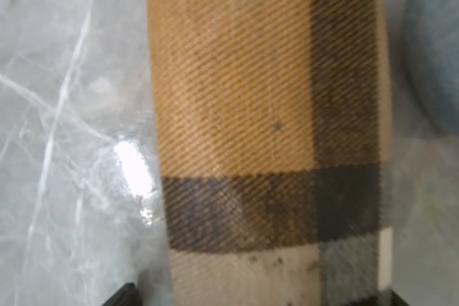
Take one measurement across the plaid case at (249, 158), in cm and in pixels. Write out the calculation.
Real size ~ 6.1 cm
Edge pixels: (160, 162), (391, 153)
Size in the image = sqrt((391 - 160)**2 + (162 - 153)**2) = 231 px
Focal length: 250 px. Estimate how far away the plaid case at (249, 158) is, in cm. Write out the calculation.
Distance = focal length * real size / size in the image = 250 * 6.1 / 231 = 6.6 cm
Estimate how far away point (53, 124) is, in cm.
9.2
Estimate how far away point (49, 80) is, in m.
0.091
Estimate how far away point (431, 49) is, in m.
0.075
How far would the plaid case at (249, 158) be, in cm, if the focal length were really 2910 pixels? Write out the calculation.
Distance = focal length * real size / size in the image = 2910 * 6.1 / 231 = 76.8 cm
